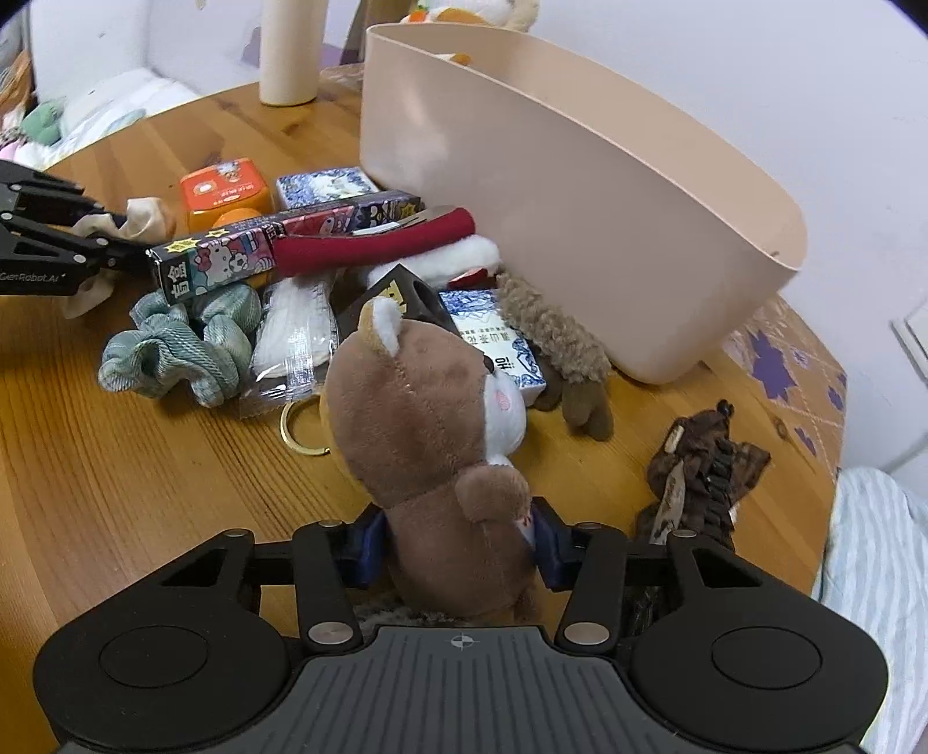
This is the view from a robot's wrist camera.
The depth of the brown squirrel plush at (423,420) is 10.7 cm.
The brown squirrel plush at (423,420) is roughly 4.3 cm across.
